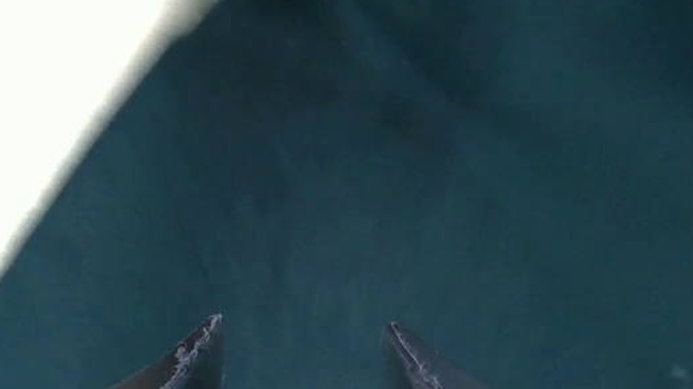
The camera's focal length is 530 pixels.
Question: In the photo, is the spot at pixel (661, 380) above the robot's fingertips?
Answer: no

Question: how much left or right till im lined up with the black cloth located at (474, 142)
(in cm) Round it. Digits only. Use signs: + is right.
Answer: 7

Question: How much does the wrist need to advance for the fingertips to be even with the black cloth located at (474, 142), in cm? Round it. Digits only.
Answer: 9

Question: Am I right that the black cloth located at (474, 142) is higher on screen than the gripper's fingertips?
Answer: yes

